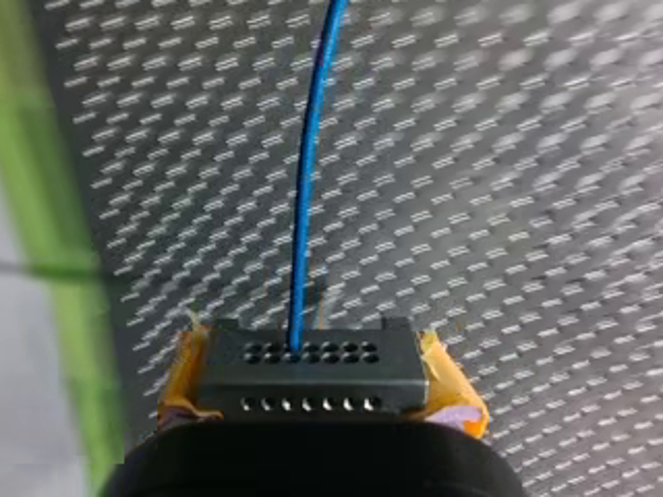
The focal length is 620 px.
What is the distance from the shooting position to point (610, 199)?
12.74 inches

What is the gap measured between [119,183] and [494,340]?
0.791ft

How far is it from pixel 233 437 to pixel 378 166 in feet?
0.871

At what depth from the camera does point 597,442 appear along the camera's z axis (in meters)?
0.391

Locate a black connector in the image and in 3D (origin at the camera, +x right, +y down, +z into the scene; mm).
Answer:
[315, 363], at (-3, 21, 114)

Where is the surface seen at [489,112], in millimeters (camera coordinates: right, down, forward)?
(77, -66, 313)

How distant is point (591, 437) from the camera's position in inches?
15.35

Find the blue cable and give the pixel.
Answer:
(309, 174)

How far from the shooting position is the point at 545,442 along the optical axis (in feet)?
1.306

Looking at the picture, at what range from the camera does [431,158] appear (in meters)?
0.328

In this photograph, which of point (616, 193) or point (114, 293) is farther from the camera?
point (114, 293)

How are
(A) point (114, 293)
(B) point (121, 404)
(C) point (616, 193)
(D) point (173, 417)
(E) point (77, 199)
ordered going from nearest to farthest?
(D) point (173, 417) → (C) point (616, 193) → (E) point (77, 199) → (A) point (114, 293) → (B) point (121, 404)

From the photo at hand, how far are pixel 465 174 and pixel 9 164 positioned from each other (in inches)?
10.61

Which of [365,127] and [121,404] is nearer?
[365,127]

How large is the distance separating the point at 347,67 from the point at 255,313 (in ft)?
0.535

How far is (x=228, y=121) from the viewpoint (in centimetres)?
33.6

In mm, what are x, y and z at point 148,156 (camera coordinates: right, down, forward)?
(-105, -53, 356)

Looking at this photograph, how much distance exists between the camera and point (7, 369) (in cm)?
46.8

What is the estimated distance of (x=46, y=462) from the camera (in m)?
0.509
